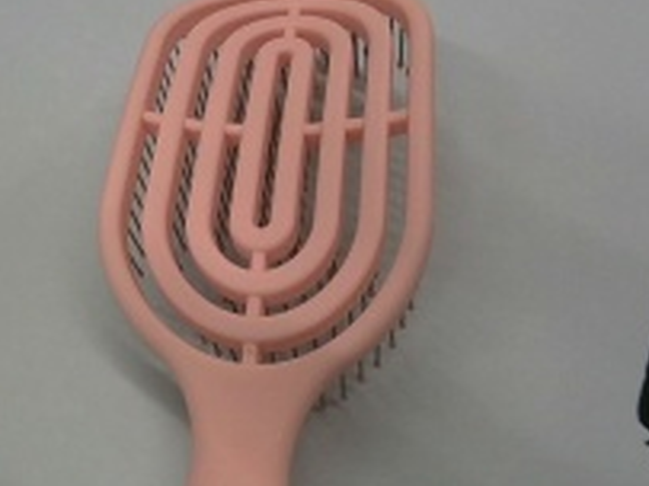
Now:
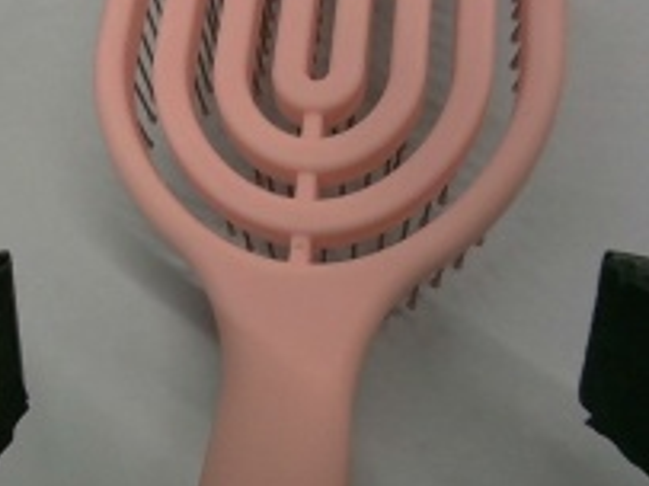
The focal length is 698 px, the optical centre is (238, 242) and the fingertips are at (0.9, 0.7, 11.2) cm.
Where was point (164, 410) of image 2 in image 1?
[150, 485]
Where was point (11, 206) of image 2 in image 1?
[28, 320]
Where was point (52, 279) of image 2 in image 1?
[61, 380]
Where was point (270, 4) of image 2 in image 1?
[228, 172]
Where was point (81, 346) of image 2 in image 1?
[83, 433]
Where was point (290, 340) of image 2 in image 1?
[239, 421]
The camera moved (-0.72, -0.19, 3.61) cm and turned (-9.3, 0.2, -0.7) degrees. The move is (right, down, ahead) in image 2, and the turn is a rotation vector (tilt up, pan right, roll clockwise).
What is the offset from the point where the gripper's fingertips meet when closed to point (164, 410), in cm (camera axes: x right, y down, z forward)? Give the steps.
Match in image 1: (150, 485)
Lens distortion: small
Without the rotation = (150, 485) rotated by (9.3, -0.2, 0.7) degrees = (149, 363)
Parallax in y = 363 - 410 = -47 px
Pixels from centre = 363 - 242 = 121 px
Depth = (focal length * move down - pixels from centre * move ahead) / parallax = (698 * (-0.19) - 121 * 3.61) / (-47) = (-132.62 - 436.81) / (-47) = -569.43 / (-47) = 12.1 cm
Right of the camera = (x - centre x) * depth / focal length = (164 - 238) * 12.1 / 698 = -1.3 cm
Down from the camera = (y - centre y) * depth / focal length = (410 - 242) * 12.1 / 698 = 2.9 cm
From the fingertips = (right, down, depth) - fingertips = (-1.3, 2.9, 12.1) - (0.9, 0.7, 11.2) = (-2.2, 2.2, 0.9) cm
If I closed now, would that point be between the fingertips? no
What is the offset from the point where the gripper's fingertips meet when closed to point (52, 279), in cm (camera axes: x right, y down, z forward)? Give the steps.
Match in image 1: (61, 380)
Lens distortion: small
Without the rotation = (61, 380) rotated by (9.3, -0.2, 0.7) degrees = (61, 263)
Parallax in y = 263 - 279 = -16 px
Pixels from centre = 263 - 242 = 21 px
Depth = (focal length * move down - pixels from centre * move ahead) / parallax = (698 * (-0.19) - 21 * 3.61) / (-16) = (-132.62 - 75.81) / (-16) = -208.43 / (-16) = 13.0 cm
Right of the camera = (x - centre x) * depth / focal length = (52 - 238) * 13.0 / 698 = -3.5 cm
Down from the camera = (y - centre y) * depth / focal length = (279 - 242) * 13.0 / 698 = 0.7 cm
From the fingertips = (right, down, depth) - fingertips = (-3.5, 0.7, 13.0) - (0.9, 0.7, 11.2) = (-4.4, 0.0, 1.8) cm
If I closed now, would that point be between the fingertips? no
